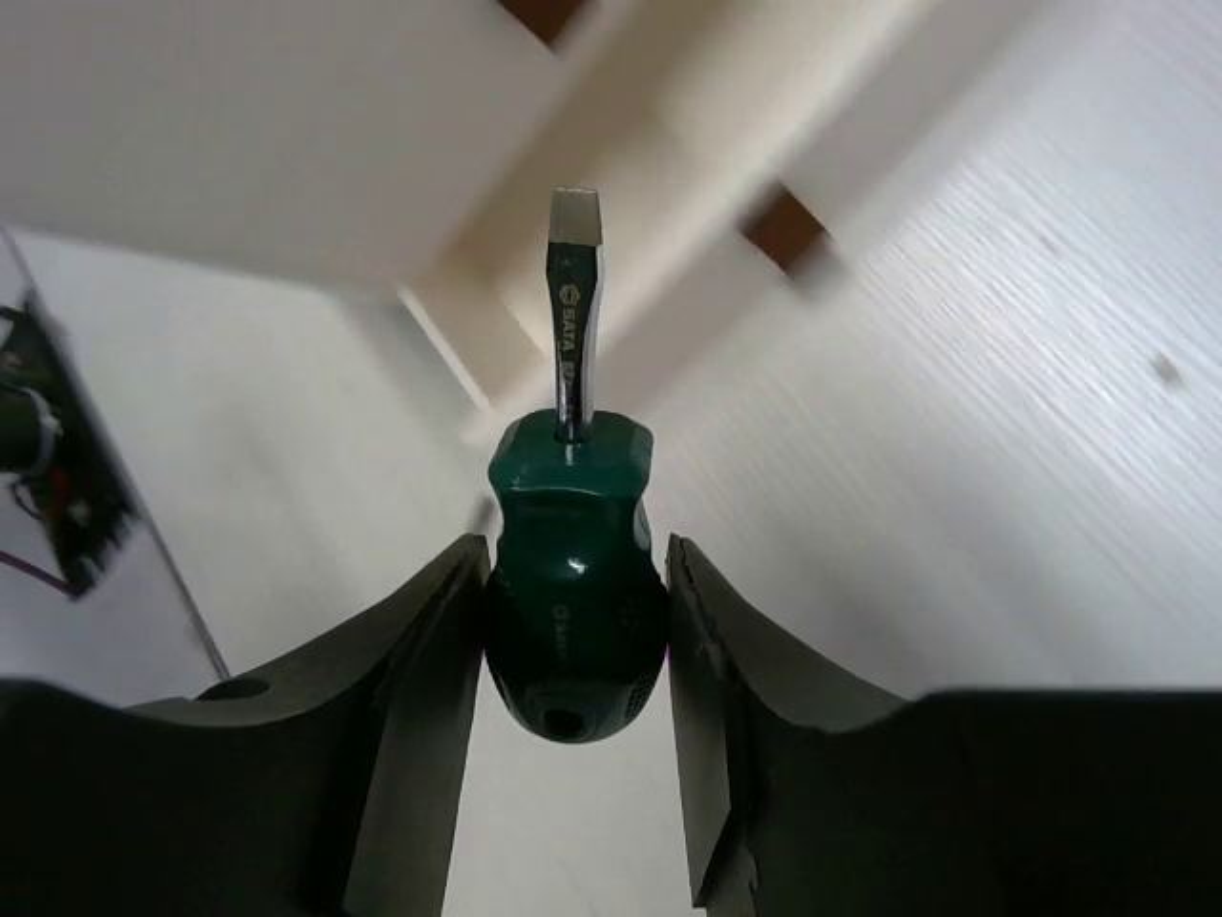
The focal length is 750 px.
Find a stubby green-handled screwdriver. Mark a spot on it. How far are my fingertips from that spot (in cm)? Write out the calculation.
Where the fingertips would meet: at (579, 553), depth ≈ 14.9 cm
Stubby green-handled screwdriver: at (575, 625), depth ≈ 12.3 cm
Ahead = object depth − fingertip depth = 12.3 − 14.9 = -2.6 cm
Right of the fingertips ≈ 0.0 cm
Down from the fingertips ≈ 0.9 cm
Distance = √(ahead² + right² + down²) = √((-2.6)² + 0.0² + 0.9²) = 2.8 cm
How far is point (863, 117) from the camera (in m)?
0.281
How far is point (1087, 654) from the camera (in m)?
0.251
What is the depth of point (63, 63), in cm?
16.1
